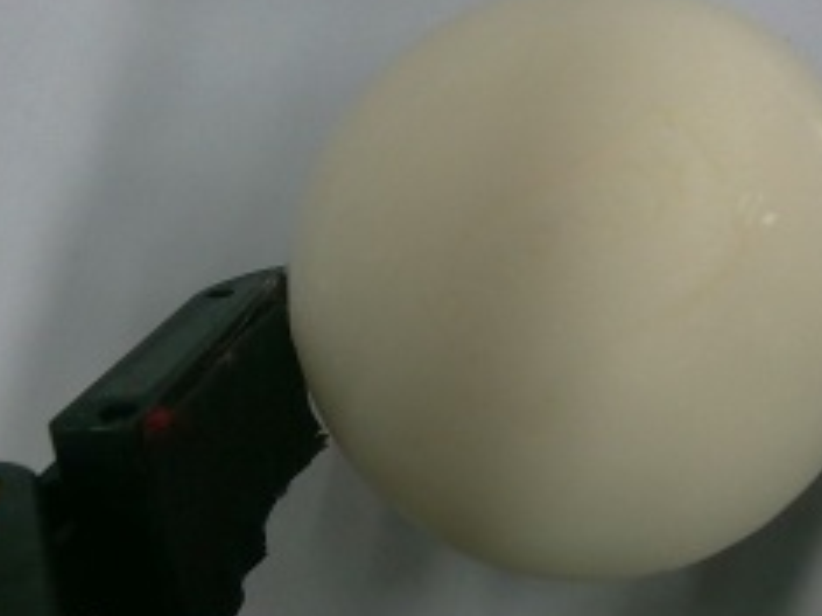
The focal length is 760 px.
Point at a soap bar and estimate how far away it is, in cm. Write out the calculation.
Pixel: (592, 299)
Edges: (381, 493), (806, 67)
Apparent size = √((806 - 381)² + (493 - 67)²) = 602 px
Real size ≈ 6.4 cm
Depth = focal length · real size / apparent size = 760 · 6.4 / 602 = 8.1 cm
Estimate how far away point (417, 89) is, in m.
0.082
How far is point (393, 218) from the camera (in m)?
0.079
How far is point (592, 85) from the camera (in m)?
0.077
